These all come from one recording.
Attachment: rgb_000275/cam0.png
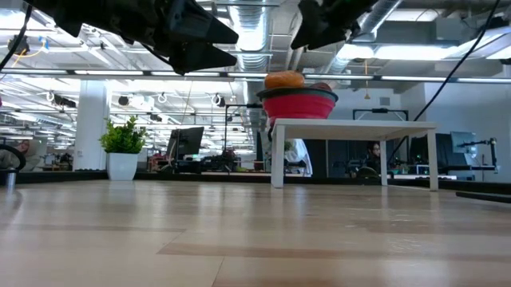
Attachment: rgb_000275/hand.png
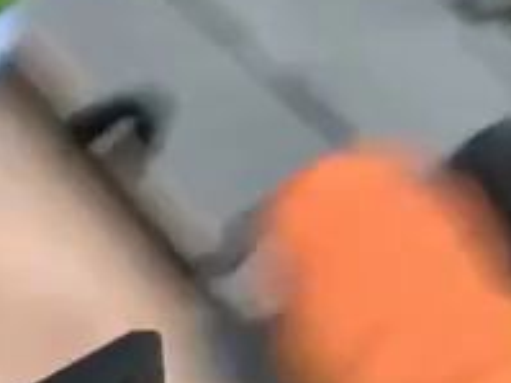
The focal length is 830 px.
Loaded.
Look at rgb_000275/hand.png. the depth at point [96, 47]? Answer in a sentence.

It's 2133 millimetres away.

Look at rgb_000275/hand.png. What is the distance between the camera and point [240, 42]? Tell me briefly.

2368 millimetres.

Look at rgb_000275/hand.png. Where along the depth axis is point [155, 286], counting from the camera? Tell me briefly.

Roughly 509 millimetres from the viewpoint.

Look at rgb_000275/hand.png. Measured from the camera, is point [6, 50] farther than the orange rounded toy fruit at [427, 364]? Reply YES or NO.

YES

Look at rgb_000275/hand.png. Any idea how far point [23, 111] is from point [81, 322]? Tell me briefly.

Approximately 191 millimetres.

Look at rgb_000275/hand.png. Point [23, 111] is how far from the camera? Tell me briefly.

600 millimetres from the camera.

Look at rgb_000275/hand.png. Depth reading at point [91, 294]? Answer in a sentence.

Its depth is about 489 millimetres.

